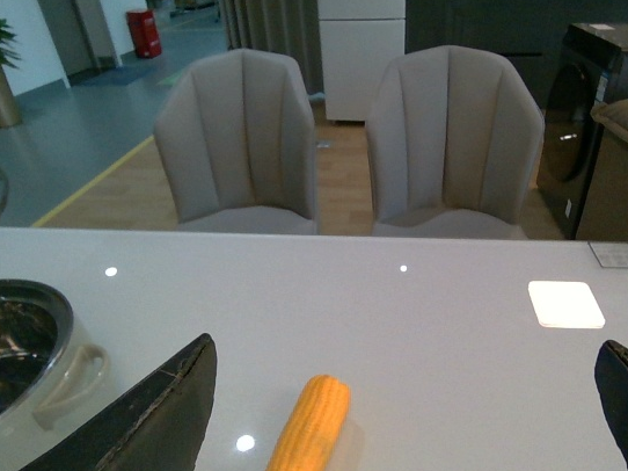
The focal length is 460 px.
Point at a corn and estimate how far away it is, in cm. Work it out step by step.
Position in the image: (304, 448)
Endpoints: (277, 443), (326, 465)
Span in pixels = √((326 − 277)² + (465 − 443)²) = 54 px
Physical span ≈ 4.8 cm
Distance = focal length × physical span / span in pixels = 460 × 4.8 / 54 = 40.9 cm
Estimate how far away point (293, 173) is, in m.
1.277
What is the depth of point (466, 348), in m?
0.587
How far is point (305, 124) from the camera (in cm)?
119.6
